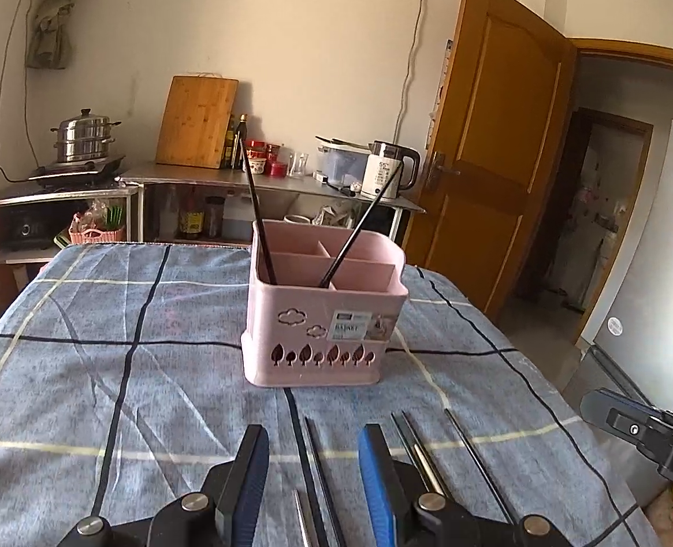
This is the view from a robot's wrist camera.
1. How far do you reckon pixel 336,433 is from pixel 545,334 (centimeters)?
281.5 centimeters
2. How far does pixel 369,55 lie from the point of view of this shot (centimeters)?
155.3 centimeters
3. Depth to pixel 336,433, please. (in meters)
0.292 meters
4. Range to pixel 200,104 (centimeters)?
140.9 centimeters
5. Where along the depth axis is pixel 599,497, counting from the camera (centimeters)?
25.0 centimeters
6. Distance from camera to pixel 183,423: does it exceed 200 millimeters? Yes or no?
yes
